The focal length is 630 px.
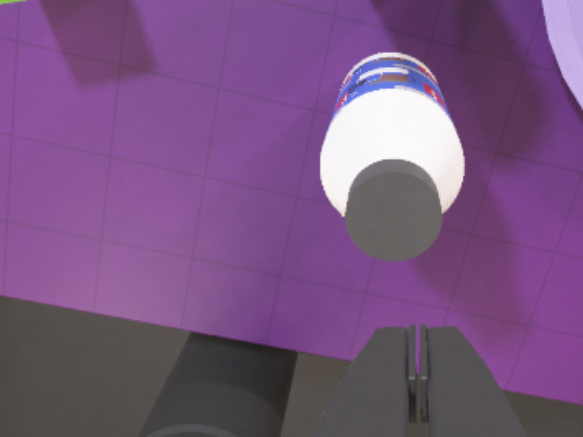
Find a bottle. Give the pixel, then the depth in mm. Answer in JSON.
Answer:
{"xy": [391, 151], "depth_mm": 204}

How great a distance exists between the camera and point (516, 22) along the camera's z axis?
30.2 cm

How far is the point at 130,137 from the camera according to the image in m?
0.357

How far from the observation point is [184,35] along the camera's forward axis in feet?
1.085

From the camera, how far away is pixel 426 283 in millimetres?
369

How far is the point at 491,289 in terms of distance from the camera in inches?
14.38

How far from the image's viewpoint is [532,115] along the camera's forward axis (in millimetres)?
320

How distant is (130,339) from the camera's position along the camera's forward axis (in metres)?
1.229

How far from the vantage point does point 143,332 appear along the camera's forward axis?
121.9 centimetres
